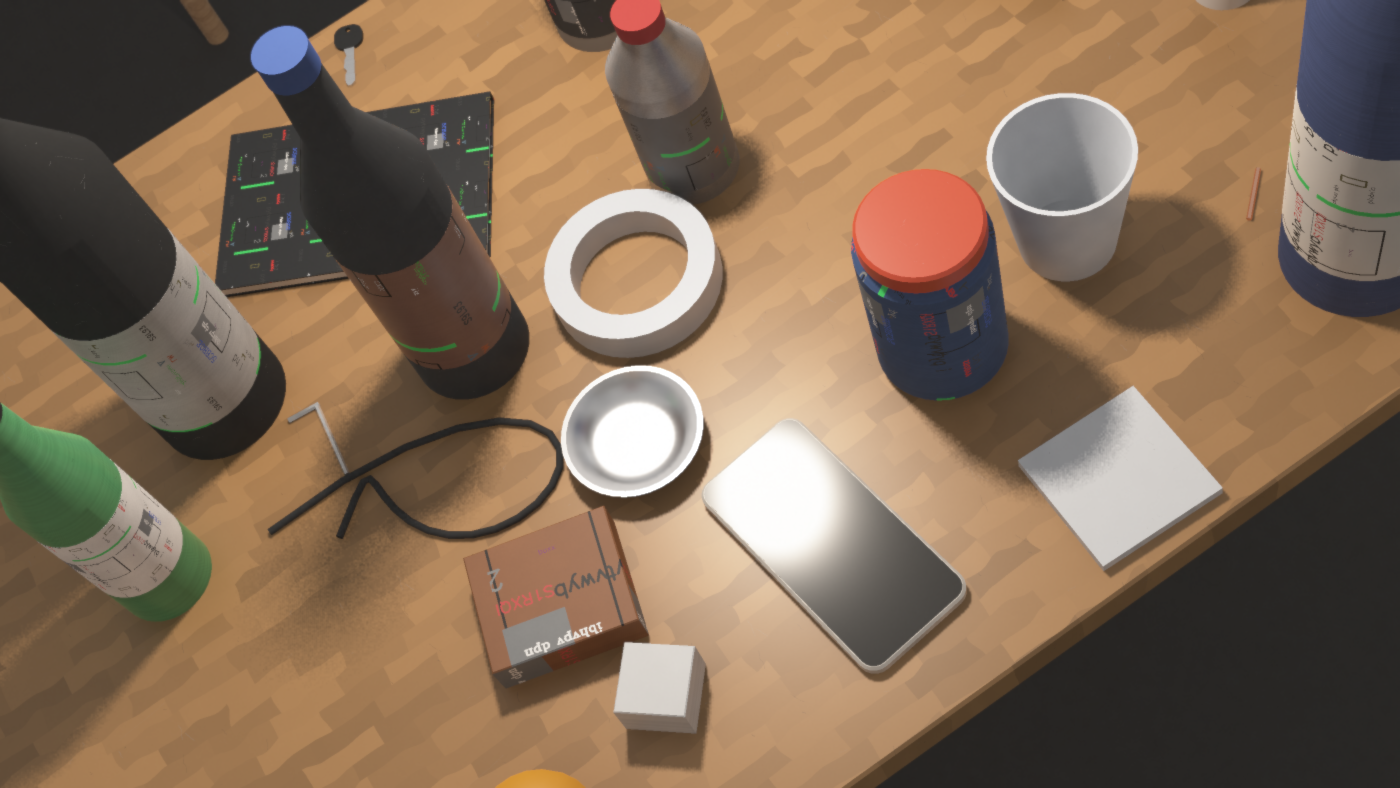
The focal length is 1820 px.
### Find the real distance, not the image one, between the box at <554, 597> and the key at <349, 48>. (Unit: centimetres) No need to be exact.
about 48 centimeters

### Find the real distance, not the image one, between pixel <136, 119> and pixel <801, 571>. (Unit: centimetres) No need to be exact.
about 152 centimeters

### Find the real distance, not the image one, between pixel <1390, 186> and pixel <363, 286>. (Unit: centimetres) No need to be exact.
about 55 centimeters

